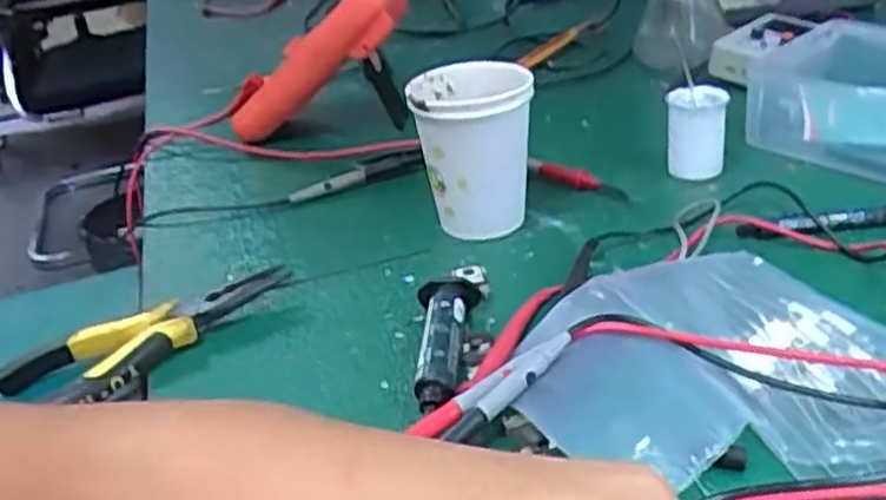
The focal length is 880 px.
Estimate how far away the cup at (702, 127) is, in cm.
56.4
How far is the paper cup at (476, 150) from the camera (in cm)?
53.5
